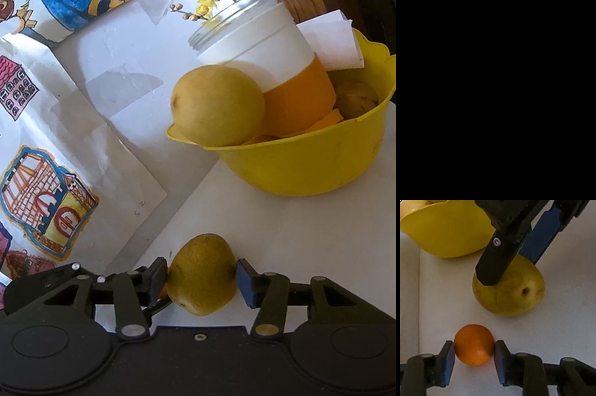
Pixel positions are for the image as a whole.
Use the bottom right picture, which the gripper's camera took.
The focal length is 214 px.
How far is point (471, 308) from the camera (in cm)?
21.6
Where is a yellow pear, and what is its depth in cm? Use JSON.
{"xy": [510, 291], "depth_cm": 14.7}
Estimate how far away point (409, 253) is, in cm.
31.8
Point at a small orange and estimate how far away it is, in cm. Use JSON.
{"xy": [474, 344], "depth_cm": 14.3}
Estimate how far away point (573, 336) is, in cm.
14.4
